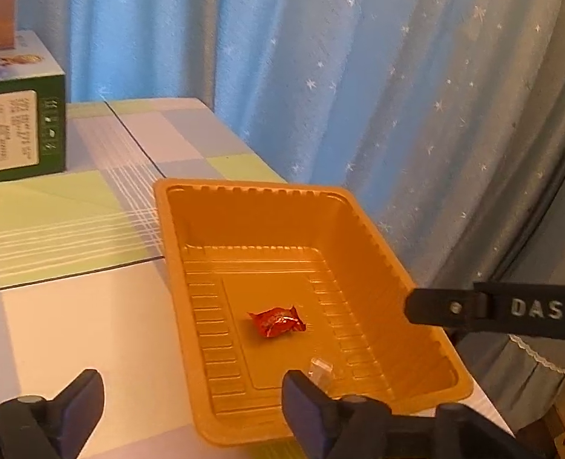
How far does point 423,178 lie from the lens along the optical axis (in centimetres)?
114.5

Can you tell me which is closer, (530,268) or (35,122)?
(35,122)

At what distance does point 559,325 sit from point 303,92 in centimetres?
80.3

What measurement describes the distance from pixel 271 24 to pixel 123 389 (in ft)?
2.455

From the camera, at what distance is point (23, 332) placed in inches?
12.33

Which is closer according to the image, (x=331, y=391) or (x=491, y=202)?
(x=331, y=391)

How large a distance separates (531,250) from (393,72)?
667 mm

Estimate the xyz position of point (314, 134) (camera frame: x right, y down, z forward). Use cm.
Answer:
(7.1, -19.9, 93.9)

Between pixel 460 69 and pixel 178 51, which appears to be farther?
pixel 460 69

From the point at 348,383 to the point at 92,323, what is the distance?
22.3cm

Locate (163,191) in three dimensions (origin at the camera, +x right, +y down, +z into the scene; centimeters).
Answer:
(-11.0, -3.6, 40.9)

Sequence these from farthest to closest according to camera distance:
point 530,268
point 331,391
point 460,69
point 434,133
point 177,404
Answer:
point 530,268 → point 434,133 → point 460,69 → point 331,391 → point 177,404

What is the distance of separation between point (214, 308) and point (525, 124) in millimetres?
1082

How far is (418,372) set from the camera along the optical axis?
35.5 cm

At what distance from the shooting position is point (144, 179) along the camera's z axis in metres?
0.534

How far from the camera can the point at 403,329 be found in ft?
1.255

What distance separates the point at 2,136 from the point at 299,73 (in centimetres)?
60.0

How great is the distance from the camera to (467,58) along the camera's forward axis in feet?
3.149

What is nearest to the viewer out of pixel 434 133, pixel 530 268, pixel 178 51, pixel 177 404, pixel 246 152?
pixel 177 404

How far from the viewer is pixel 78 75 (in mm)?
744

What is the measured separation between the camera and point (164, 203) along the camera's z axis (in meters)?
0.395

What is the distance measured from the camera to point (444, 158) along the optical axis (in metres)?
1.103

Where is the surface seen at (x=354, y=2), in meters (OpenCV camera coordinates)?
(0.154, -0.432, 0.783)
